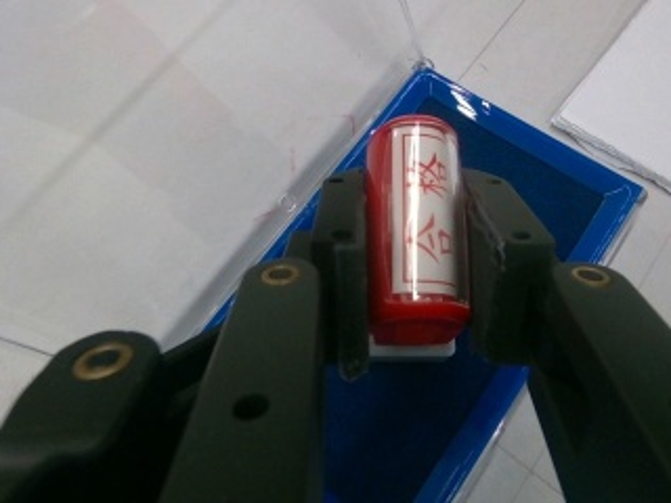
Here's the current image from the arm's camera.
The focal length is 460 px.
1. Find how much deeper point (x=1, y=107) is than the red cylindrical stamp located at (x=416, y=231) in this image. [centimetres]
about 9.6 centimetres
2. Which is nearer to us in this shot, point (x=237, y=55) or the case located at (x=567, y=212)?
the case located at (x=567, y=212)
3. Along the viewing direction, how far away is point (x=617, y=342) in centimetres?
about 5.9 centimetres
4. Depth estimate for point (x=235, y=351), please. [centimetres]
about 6.3 centimetres
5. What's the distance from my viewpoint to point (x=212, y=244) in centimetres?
about 16.1 centimetres
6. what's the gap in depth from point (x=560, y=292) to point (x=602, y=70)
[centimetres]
about 8.5 centimetres
